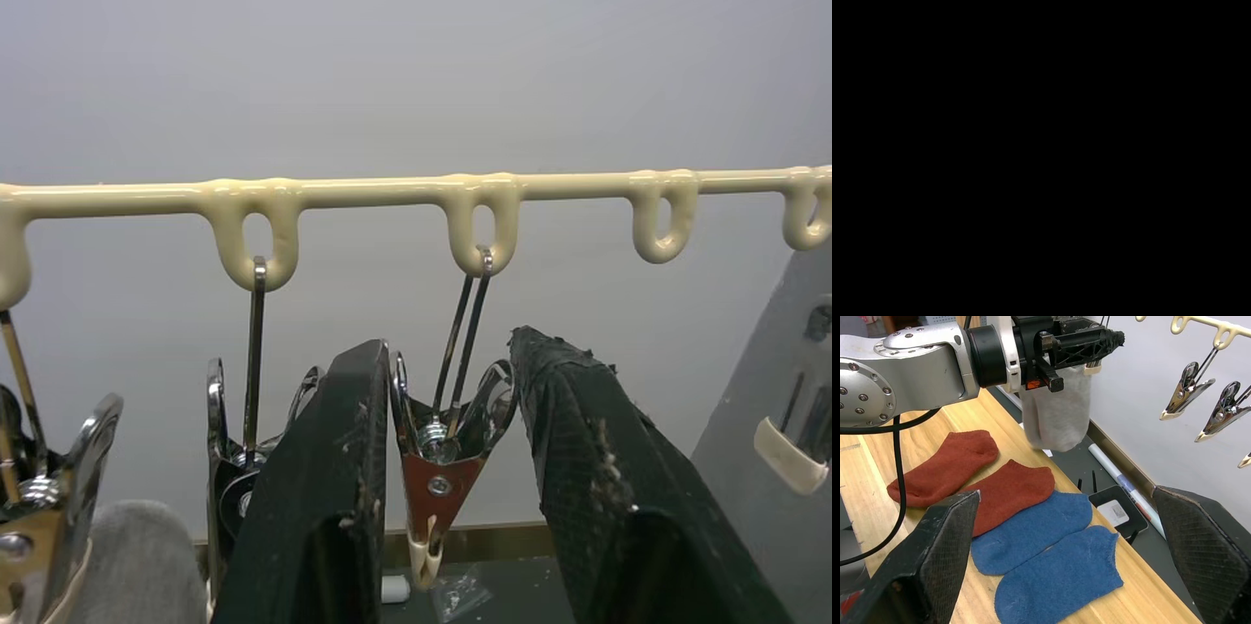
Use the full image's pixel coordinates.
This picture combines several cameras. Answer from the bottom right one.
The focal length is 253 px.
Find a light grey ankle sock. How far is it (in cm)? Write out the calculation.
Position in the image: (1056, 412)
Opposite edges: (1022, 414), (1089, 406)
Apparent size = √((1089 − 1022)² + (414 − 406)²) = 67 px
Actual size ≈ 9.5 cm
Depth = focal length × actual size / apparent size = 253 × 9.5 / 67 = 35.9 cm
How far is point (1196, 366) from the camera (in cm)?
18.5
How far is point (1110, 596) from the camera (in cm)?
29.9
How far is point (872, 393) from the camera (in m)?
0.169
